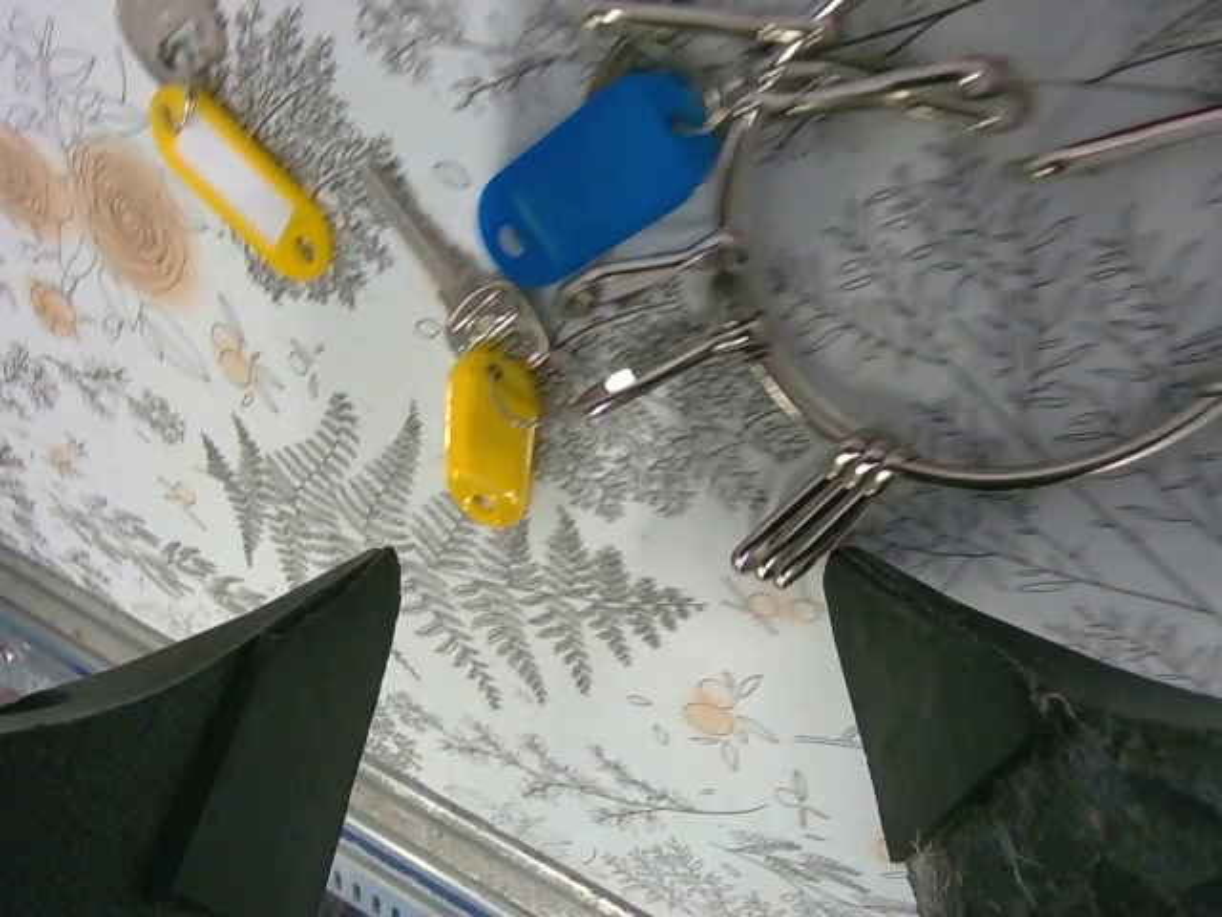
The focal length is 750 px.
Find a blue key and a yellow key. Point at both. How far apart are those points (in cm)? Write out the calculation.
Blue key: at (631, 153), depth ≈ 12.3 cm
Yellow key: at (201, 138), depth ≈ 15.9 cm
Offset in the image plane ≈ 9.4 cm
Depth offset = 15.9 - 12.3 = 3.6 cm
Distance = √(offset in the image plane² + depth offset²) = √(9.4² + 3.6²) = 10.1 cm
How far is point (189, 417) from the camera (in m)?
0.22
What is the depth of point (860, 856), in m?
0.19
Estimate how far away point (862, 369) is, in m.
0.13
